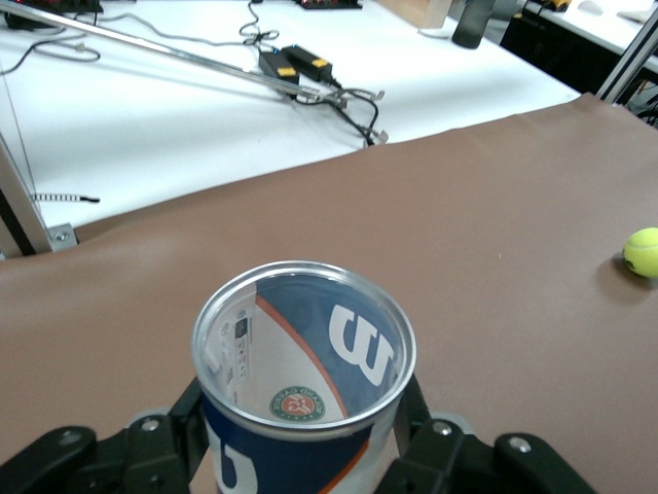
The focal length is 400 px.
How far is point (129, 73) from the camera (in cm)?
67.6
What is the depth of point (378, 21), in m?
1.085
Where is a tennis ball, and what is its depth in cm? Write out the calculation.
Pixel: (641, 249)
Edge pixels: (640, 231), (640, 274)
Span in the image = 274 − 231 = 43 px
Actual span ≈ 6.0 cm
Distance = focal length × actual span ÷ span in the image = 400 × 6.0 ÷ 43 = 55.8 cm
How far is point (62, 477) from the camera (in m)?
0.095
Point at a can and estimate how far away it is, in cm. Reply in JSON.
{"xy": [304, 349], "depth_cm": 17.8}
